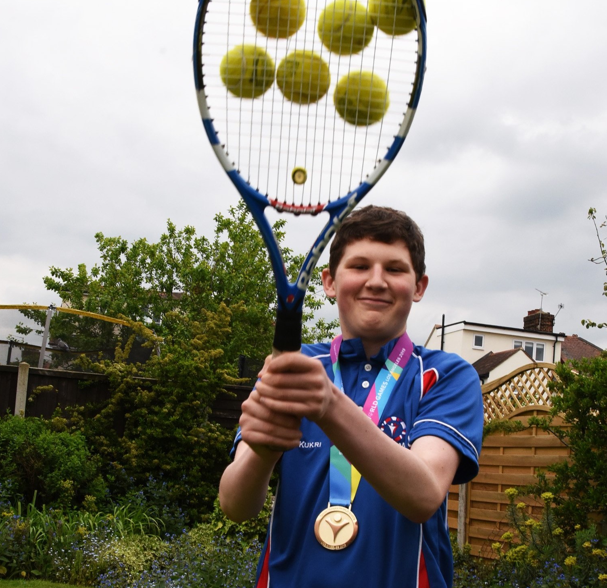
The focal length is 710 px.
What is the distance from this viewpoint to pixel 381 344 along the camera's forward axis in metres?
2.08

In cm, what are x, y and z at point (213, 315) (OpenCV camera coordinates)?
(-146, 35, 1142)

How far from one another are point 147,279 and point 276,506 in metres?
25.4

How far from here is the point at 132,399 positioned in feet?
34.3

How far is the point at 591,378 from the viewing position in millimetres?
6122

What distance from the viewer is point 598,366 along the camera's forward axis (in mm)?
6133

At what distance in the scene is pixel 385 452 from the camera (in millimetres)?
1582

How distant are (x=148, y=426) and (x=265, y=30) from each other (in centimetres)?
898

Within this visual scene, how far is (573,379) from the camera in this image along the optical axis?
638 centimetres

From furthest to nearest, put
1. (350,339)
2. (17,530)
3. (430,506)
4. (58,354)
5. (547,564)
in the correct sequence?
(58,354)
(17,530)
(547,564)
(350,339)
(430,506)

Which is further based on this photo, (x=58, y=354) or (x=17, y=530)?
(x=58, y=354)

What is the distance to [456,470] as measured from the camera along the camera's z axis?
1906mm

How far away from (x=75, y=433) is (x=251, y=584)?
16.5 ft

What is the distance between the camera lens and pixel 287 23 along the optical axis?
6.08ft

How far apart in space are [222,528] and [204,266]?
17401mm

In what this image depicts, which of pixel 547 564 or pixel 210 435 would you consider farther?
pixel 210 435

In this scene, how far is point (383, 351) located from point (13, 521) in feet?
22.7

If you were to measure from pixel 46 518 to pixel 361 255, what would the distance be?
7.05m

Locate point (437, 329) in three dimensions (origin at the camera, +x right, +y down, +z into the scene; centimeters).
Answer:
(873, 235, 4657)

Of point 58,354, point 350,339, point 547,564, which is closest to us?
point 350,339

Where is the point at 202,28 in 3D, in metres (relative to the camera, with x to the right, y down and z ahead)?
(-0.26, -0.68, 1.83)

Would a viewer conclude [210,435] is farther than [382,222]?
Yes

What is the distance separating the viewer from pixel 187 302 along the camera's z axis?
82.5 feet
